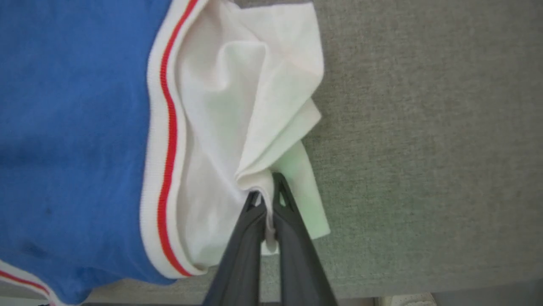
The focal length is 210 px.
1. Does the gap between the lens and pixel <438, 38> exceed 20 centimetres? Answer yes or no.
no
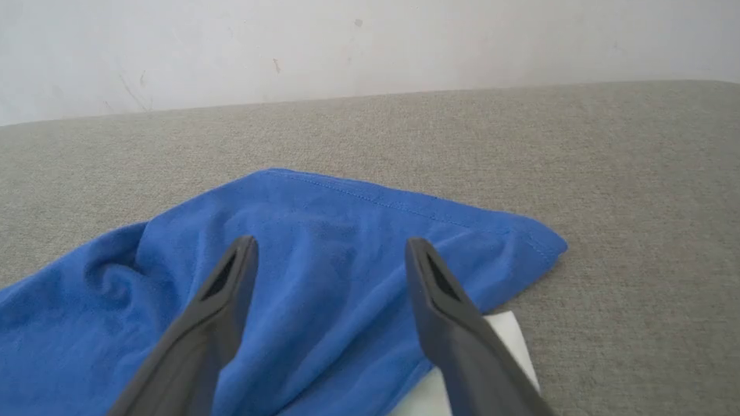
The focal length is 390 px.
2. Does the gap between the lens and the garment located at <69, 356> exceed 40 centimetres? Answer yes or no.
no
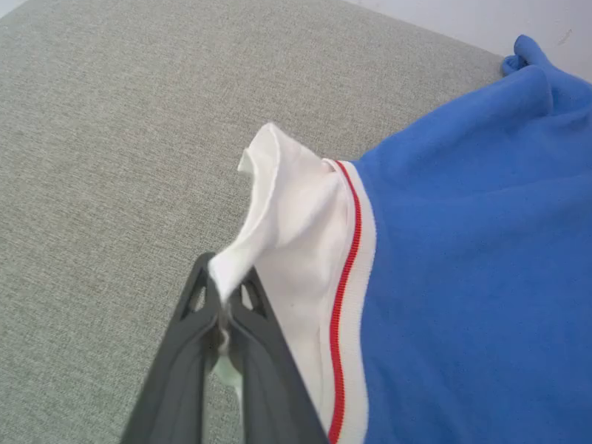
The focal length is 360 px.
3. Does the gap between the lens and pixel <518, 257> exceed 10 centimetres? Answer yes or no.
yes
